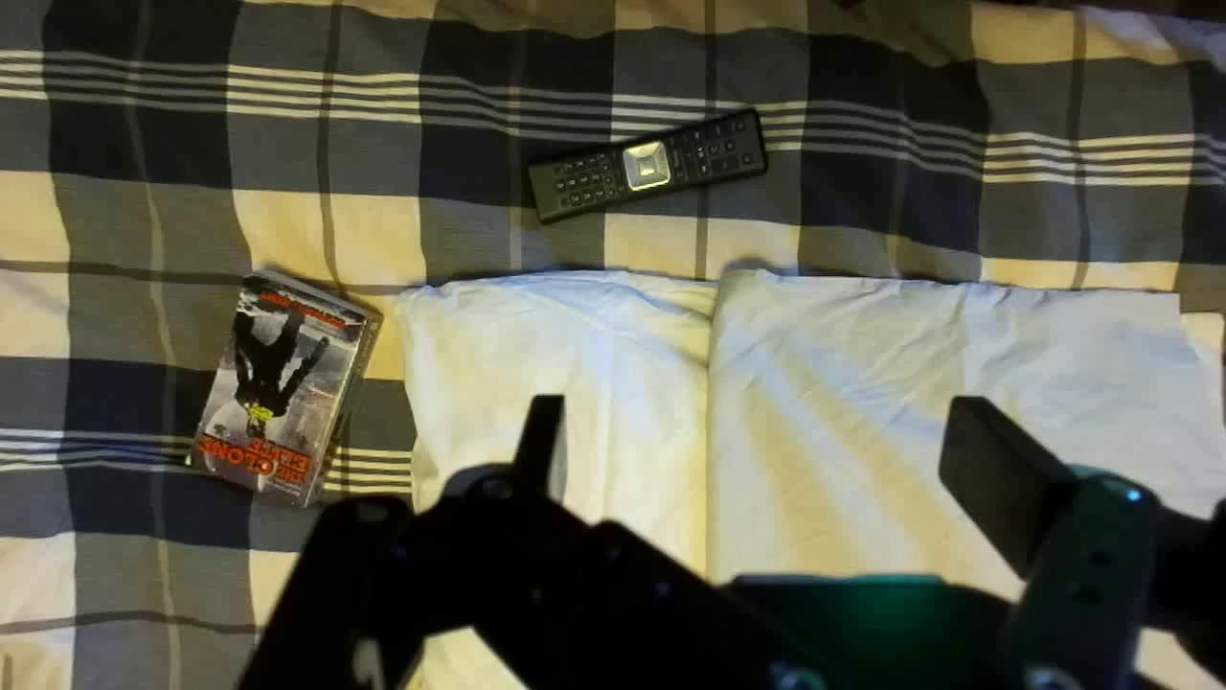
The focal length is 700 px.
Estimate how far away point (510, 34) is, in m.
0.58
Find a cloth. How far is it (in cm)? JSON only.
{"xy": [849, 356], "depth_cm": 53.2}
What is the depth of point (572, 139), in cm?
56.3
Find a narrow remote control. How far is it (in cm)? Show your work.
Location: (709, 151)
Endpoints: (533, 192), (761, 139)
Span in pixels = √((761 - 533)² + (192 - 139)²) = 234 px
True span ≈ 18.5 cm
Depth = focal length · true span / span in pixels = 700 · 18.5 / 234 = 55.3 cm
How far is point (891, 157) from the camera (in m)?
0.54
